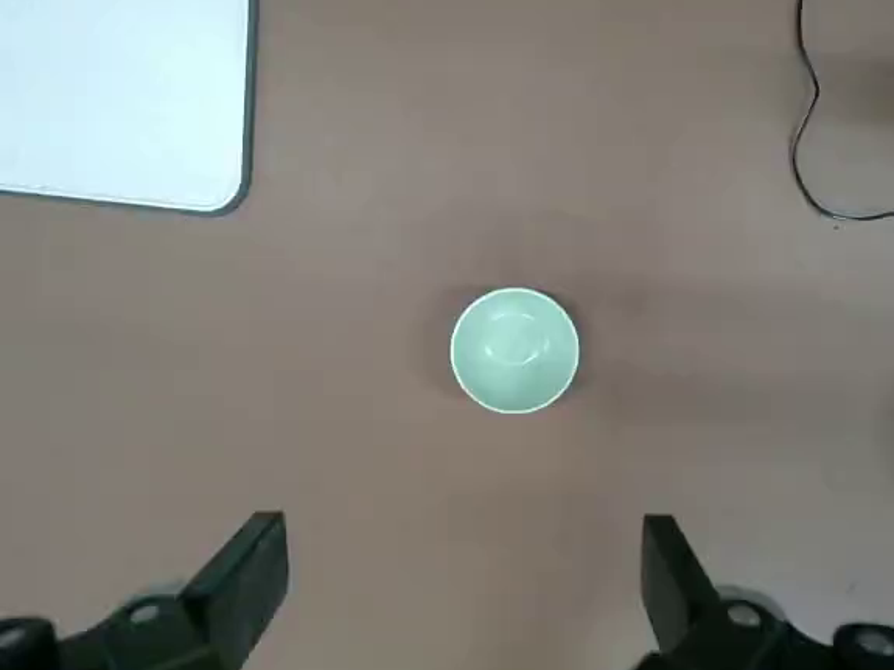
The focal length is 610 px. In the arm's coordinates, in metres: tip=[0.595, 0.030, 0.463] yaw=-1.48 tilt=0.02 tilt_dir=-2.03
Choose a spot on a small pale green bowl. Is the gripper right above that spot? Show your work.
Small pale green bowl: pixel (516, 344)
Spot straight below the gripper: (493, 320)
Error right in the picture: about 0.023 m
Error up in the picture: about -0.025 m
Picture right, in the arm's axes = (cos(yaw), sin(yaw)) = (cos(-1.48), sin(-1.48)) = (0.091, -0.996)
Picture up, in the arm's axes = (-sin(yaw), cos(yaw)) = (0.996, 0.091)
Move = error right * picture right + error up * picture up = 0.023 * (0.091, -0.996) + (-0.025) * (0.996, 0.091) = (-0.023, -0.025) m
Goal = tip + move = (0.595, 0.030) + (-0.023, -0.025) = (0.572, 0.005) m
Distance to move = sqrt((-0.023)^2 + (-0.025)^2) = 0.034 m
Lined up (within 0.02 m)? 0.034 >= 0.02, so no
